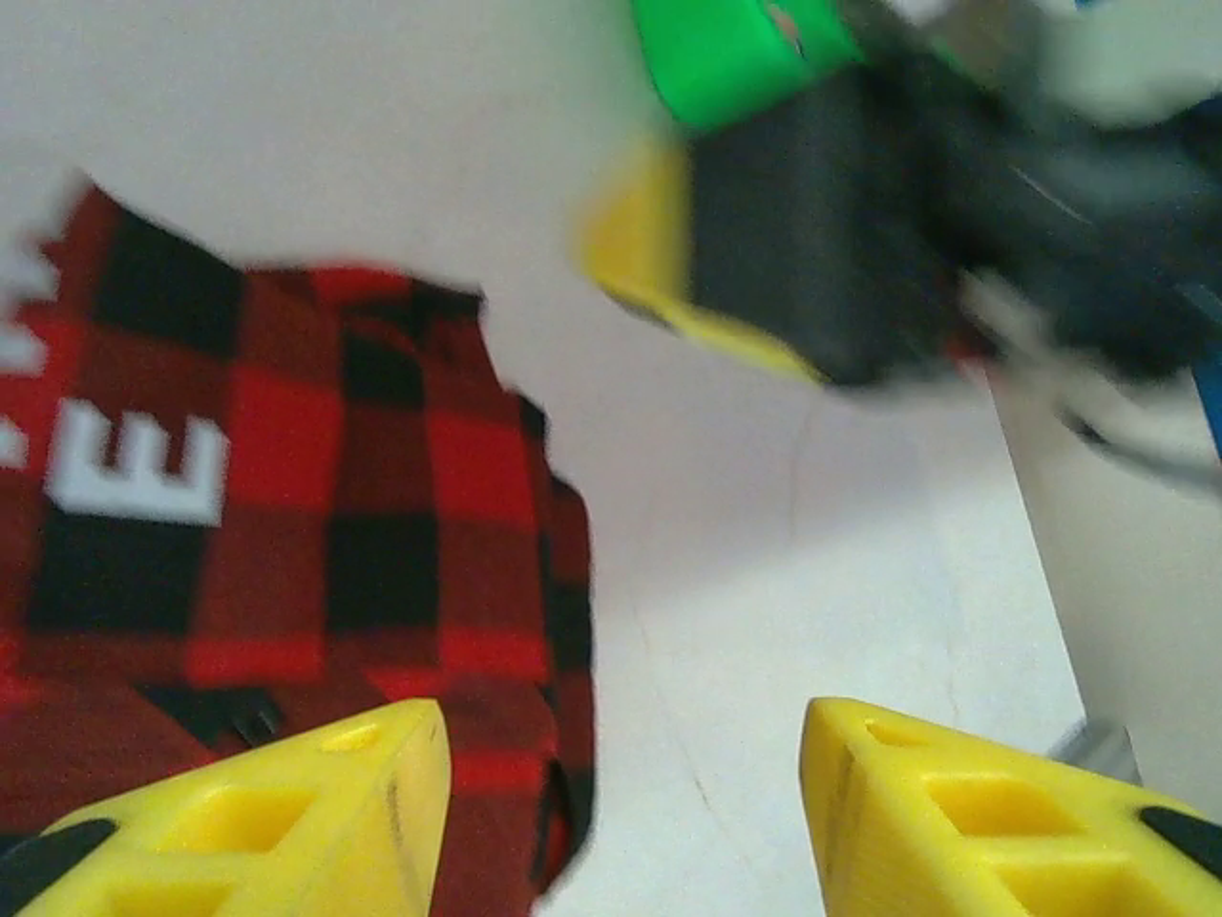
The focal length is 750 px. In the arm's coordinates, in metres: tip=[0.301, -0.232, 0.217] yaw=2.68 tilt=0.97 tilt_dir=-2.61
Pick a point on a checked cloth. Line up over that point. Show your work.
Checked cloth: pixel (251, 518)
Spot straight below the gripper: (281, 718)
Offset right in the image ≈ -0.016 m
Offset up in the image ≈ 0.054 m
Image right, in the arm's axes = (cos(yaw), sin(yaw)) = (cos(2.68), sin(2.68)) = (-0.895, 0.445)
Image up, in the arm's axes = (-sin(yaw), cos(yaw)) = (-0.445, -0.895)
Move = offset right × image right + offset up × image up = -0.016 × (-0.895, 0.445) + 0.054 × (-0.445, -0.895) = (-0.010, -0.055) m
New position = tip + move = (0.301, -0.232) + (-0.010, -0.055) = (0.291, -0.287) m
Length of the move = √((-0.010)² + (-0.055)²) = 0.056 m
Lined up already (within 0.02 m)? 0.056 ≥ 0.02, so no
